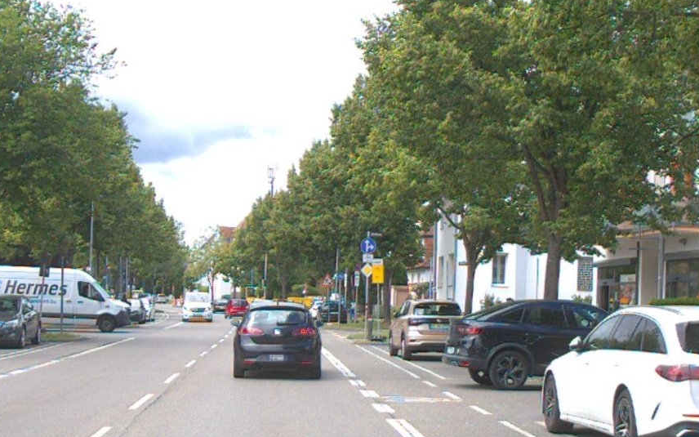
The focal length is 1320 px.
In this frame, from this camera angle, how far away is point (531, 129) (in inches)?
1118

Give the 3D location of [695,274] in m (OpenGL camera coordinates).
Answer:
(12.49, -1.96, -48.30)

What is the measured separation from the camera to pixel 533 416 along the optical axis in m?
17.8

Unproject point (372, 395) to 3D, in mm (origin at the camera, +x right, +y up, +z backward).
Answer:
(372, -2707, -21025)

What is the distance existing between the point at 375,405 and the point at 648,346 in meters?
6.84

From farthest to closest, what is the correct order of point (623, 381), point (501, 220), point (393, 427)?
1. point (501, 220)
2. point (393, 427)
3. point (623, 381)

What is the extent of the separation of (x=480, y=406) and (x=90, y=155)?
94.8 ft

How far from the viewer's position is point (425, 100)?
29680mm

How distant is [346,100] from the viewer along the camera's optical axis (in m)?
73.5

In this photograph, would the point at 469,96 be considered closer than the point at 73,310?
Yes

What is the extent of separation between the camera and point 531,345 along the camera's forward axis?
77.8 ft

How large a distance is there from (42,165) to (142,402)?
23396 mm

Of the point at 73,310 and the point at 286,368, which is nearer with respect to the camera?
the point at 286,368

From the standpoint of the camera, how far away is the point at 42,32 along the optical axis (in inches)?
1688

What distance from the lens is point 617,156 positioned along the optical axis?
29.9 metres

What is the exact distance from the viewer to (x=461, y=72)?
29.1 metres

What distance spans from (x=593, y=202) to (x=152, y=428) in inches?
649

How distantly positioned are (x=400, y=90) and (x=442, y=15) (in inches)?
76.3

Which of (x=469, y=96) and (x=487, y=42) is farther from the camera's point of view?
(x=469, y=96)

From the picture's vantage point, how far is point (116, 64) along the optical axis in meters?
46.0

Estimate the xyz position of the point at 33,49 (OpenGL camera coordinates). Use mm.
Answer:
(-9983, 5100, -41531)

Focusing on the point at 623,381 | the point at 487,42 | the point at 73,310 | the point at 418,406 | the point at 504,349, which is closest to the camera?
the point at 623,381

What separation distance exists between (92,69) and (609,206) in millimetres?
23242
